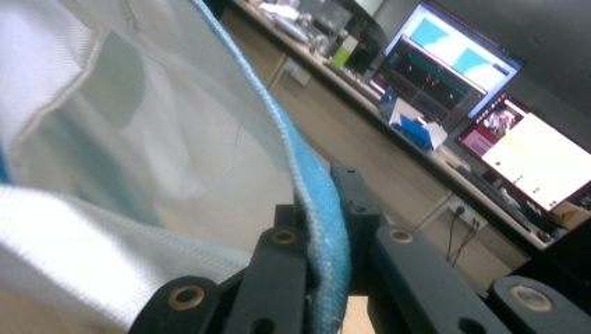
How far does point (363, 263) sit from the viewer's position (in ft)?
0.259

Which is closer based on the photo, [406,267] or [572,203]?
[406,267]

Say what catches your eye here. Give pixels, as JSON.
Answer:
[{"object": "monitors", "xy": [453, 63]}]

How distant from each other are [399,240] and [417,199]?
168.5 cm

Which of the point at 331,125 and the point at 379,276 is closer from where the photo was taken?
the point at 379,276

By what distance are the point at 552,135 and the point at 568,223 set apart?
0.497 m

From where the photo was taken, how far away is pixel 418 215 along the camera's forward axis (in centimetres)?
163.7

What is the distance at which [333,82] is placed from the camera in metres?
1.690

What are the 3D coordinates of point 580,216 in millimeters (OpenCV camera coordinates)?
(1562, 273, 1647)

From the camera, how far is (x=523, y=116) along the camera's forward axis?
5.581 ft

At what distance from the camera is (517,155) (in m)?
1.747

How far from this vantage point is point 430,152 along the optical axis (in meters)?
1.531

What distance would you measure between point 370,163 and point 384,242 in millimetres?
1685

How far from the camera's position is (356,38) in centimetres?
216.5

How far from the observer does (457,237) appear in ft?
5.117

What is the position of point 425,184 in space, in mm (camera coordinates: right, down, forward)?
(684, 93, 1581)

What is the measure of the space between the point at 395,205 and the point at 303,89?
0.852m
